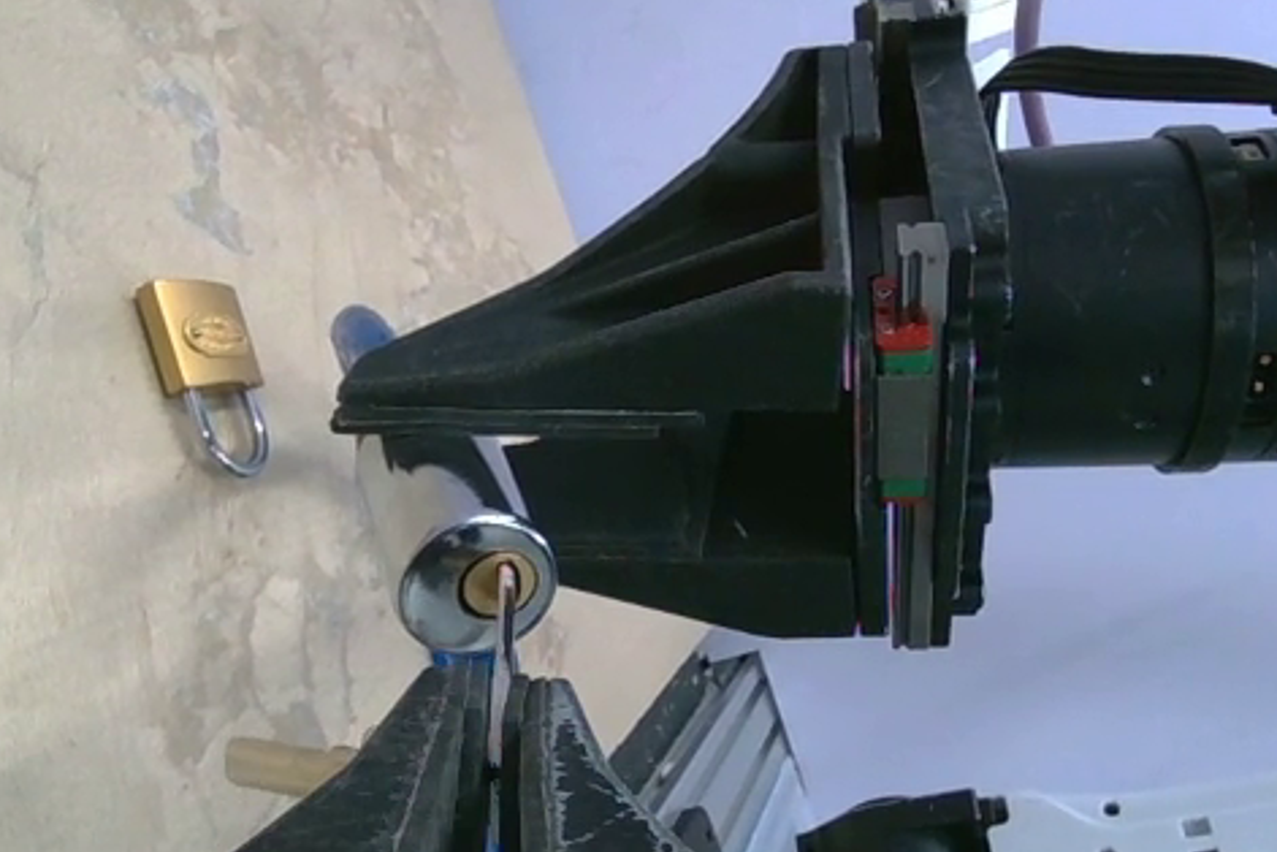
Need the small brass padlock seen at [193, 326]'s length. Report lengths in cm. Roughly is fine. About 6 cm.
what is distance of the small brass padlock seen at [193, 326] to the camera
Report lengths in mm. About 324 mm.
